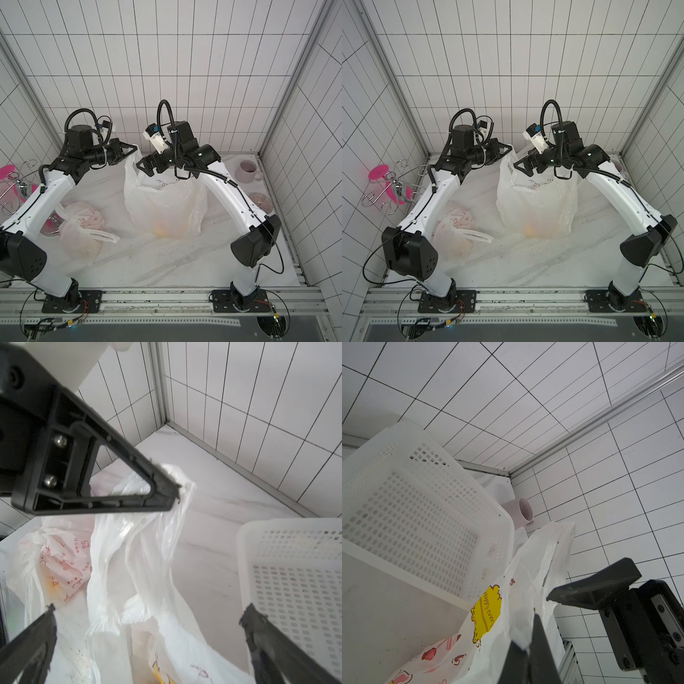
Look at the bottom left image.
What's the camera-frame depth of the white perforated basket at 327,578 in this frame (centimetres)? Around 42.2 cm
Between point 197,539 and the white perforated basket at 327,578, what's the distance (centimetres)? Around 26.1 cm
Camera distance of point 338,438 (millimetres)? Around 375 mm
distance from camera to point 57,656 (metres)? Around 0.379 m
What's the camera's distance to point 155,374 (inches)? Around 24.3 in
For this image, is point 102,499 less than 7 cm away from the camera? No
